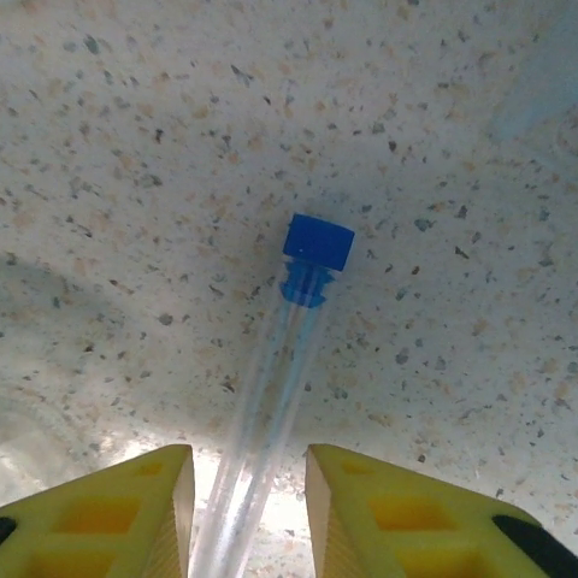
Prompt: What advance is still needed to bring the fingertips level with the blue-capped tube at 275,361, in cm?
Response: 4 cm.

